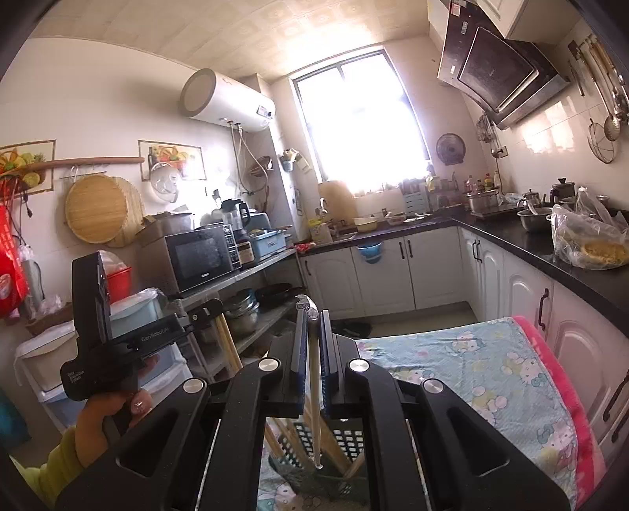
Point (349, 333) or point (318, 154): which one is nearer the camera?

Point (349, 333)

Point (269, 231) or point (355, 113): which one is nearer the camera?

Point (269, 231)

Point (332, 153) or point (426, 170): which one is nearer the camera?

Point (426, 170)

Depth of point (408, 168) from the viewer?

2.04 m

